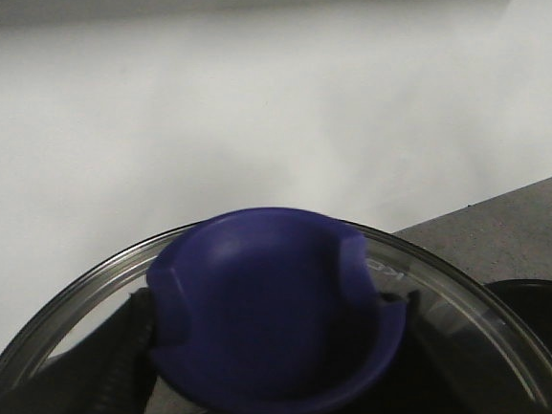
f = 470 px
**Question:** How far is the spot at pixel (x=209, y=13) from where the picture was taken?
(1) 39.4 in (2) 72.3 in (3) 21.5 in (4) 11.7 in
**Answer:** (4) 11.7 in

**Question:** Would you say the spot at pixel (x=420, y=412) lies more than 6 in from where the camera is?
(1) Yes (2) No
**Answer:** (2) No

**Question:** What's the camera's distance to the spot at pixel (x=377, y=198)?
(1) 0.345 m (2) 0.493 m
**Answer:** (2) 0.493 m

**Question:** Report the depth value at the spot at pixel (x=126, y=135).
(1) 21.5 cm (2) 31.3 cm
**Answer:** (2) 31.3 cm

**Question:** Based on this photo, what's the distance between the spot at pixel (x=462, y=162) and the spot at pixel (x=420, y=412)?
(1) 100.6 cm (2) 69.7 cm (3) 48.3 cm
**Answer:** (3) 48.3 cm

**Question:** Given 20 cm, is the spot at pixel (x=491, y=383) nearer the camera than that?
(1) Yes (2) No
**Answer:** (1) Yes

